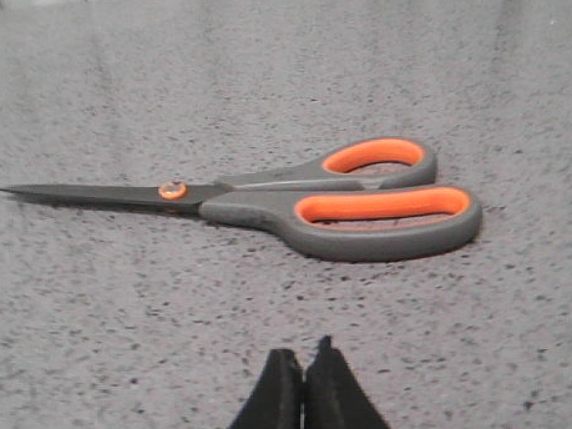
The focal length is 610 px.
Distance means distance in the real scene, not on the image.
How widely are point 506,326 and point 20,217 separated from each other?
0.641ft

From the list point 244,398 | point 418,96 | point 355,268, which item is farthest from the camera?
point 418,96

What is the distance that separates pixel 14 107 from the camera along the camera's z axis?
1.186 feet

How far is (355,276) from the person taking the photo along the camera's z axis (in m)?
0.209

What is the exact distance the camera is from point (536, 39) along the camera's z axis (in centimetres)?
38.4

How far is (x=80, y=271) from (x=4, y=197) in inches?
2.99

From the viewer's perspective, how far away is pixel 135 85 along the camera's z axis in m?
0.375

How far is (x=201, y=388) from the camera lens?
0.570ft

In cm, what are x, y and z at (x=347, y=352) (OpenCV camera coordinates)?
(1.8, 4.0, 18.0)

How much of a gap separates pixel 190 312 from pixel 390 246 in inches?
2.80

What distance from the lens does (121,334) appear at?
0.195m

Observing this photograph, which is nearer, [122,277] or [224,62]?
[122,277]

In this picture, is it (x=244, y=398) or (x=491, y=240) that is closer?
(x=244, y=398)

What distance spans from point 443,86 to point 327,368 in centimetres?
26.4

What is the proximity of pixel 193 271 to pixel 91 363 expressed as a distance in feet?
0.159

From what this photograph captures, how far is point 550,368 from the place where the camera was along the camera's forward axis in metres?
0.167

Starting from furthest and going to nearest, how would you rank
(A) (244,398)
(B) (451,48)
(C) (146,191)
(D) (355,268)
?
(B) (451,48) → (C) (146,191) → (D) (355,268) → (A) (244,398)

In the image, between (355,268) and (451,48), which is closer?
(355,268)

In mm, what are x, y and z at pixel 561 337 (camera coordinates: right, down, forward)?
(80, 36, 176)

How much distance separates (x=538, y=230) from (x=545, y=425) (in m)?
0.086

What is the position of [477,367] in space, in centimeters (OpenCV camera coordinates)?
(5.4, 4.3, 17.1)

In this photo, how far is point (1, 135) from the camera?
0.332m

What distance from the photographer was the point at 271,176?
26.2 cm
